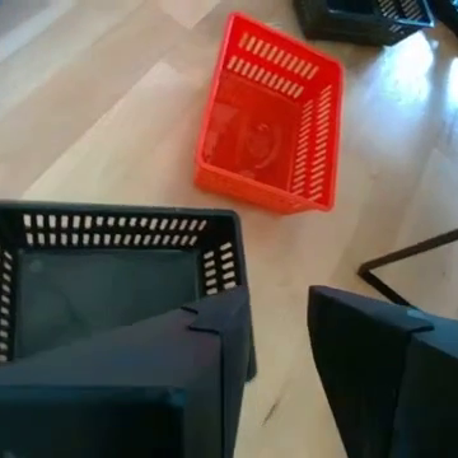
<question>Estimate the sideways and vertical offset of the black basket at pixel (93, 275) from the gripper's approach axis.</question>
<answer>Left by 4.5 inches and down by 2.9 inches.</answer>
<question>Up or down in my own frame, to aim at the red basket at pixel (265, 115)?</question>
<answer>Up.</answer>
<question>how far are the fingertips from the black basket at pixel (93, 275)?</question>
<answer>8.5 inches.</answer>
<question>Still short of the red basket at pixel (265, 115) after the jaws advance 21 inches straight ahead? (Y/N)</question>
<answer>N</answer>
